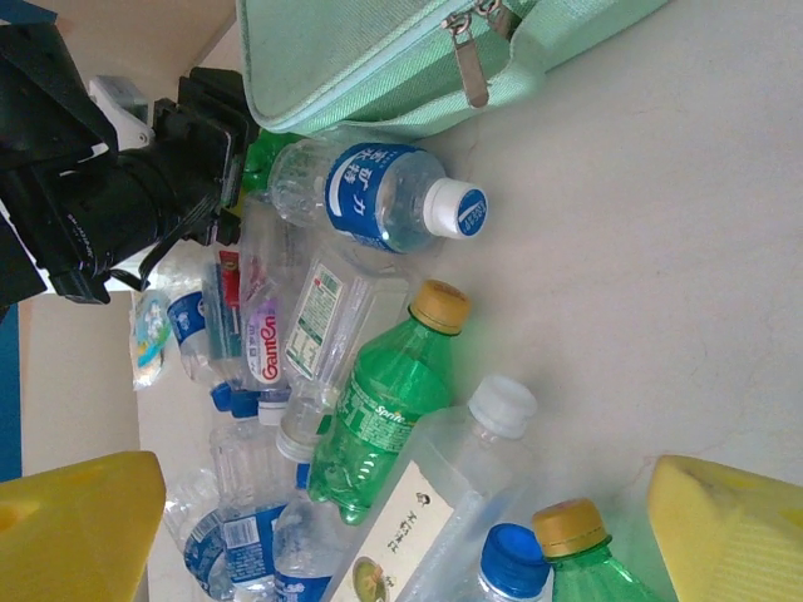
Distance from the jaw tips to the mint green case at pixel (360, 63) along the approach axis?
~19.1 cm
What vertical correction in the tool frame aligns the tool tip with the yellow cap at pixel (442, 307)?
down 4.8 cm
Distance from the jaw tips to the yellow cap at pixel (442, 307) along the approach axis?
~16.2 cm
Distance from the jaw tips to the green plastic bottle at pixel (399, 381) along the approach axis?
~14.9 cm
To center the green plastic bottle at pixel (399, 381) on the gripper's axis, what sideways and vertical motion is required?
left 0.3 cm, then down 8.6 cm
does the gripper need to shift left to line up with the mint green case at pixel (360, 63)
yes
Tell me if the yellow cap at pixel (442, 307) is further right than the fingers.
yes
